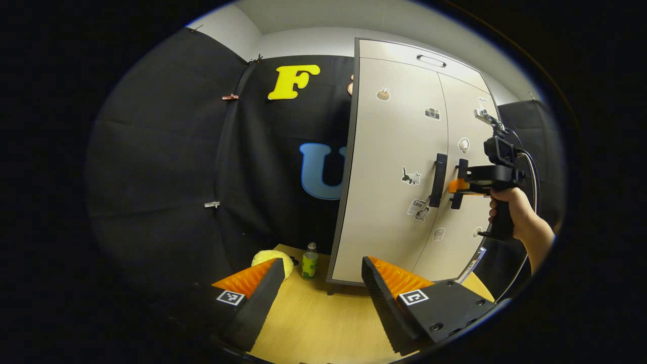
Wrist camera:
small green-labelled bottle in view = 1.
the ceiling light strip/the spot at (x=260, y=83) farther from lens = Ceiling light strip not found.
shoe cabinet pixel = (x=399, y=167)
